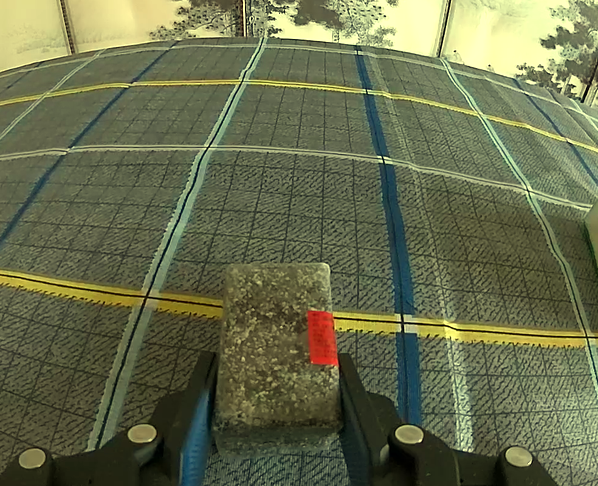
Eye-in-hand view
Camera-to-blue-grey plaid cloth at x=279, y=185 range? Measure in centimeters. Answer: 19.6 centimeters.
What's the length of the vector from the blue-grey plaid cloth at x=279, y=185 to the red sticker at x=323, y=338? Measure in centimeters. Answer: 10.8 centimeters.
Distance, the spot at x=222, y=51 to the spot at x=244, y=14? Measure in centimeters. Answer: 50.0 centimeters.
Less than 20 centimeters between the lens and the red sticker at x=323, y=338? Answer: Yes.
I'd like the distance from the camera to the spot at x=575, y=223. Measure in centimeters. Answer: 20.0 centimeters.
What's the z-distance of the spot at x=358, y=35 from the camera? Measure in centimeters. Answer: 79.9 centimeters.
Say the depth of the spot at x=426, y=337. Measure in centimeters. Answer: 13.8 centimeters.
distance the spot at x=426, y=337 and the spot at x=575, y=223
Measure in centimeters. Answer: 15.7 centimeters.
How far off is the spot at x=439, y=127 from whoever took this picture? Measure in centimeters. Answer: 26.0 centimeters.
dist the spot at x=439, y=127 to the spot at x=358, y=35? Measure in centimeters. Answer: 68.2 centimeters.
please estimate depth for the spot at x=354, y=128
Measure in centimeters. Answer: 24.5 centimeters.
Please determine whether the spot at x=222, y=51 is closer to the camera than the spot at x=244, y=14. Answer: Yes.
